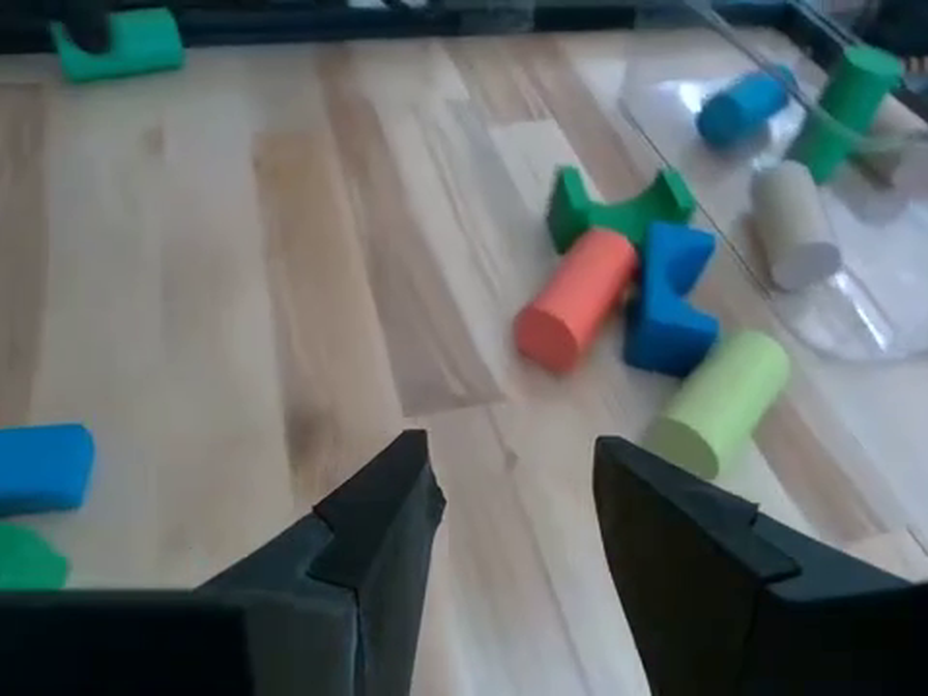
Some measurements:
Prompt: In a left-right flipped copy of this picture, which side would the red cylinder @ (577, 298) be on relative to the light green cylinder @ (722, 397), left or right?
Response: right

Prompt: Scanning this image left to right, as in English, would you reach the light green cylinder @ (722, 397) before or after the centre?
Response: after

